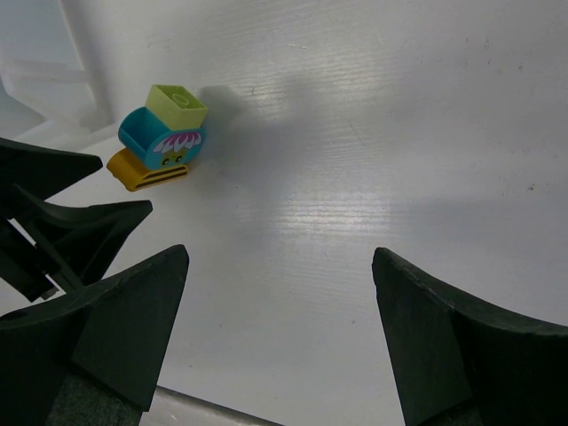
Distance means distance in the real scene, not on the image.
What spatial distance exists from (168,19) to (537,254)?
323 millimetres

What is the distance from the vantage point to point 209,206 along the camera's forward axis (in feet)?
1.052

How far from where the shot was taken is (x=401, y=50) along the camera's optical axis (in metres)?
0.217

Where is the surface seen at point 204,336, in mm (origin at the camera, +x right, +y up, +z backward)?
(-93, -136, -376)

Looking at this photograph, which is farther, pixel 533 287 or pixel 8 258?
pixel 533 287

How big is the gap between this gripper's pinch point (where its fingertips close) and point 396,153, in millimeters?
129

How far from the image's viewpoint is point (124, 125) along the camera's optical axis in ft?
0.844

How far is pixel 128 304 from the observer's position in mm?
97

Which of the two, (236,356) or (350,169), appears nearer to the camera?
(350,169)

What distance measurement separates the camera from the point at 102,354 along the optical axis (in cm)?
8.4

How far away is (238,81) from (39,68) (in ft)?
0.582

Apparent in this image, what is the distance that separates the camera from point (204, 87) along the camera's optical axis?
0.287 meters

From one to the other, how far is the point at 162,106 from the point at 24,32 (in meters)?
0.161

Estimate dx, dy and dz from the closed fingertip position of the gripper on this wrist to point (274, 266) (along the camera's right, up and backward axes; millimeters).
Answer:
(-9, -30, -158)

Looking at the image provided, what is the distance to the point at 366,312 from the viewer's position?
280 mm

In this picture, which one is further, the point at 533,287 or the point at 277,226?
the point at 277,226

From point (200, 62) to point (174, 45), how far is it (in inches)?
1.16

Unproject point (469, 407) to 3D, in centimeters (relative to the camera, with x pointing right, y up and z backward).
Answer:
(3.7, -4.0, -7.0)

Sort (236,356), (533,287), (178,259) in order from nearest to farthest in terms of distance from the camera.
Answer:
(178,259) → (533,287) → (236,356)

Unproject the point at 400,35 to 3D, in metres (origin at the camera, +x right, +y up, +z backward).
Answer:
(0.068, 0.109, -0.215)

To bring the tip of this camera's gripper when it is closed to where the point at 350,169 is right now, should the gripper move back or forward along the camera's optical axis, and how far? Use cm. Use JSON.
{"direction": "forward", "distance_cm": 10.3}

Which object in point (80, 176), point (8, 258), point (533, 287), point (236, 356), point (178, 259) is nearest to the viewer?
point (178, 259)

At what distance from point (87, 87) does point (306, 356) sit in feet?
1.094

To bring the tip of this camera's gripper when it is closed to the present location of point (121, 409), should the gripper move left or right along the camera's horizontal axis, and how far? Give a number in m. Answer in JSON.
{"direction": "left", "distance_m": 0.041}

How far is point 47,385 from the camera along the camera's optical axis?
2.62 inches

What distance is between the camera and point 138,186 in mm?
274

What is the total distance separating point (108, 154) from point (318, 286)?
0.833 ft
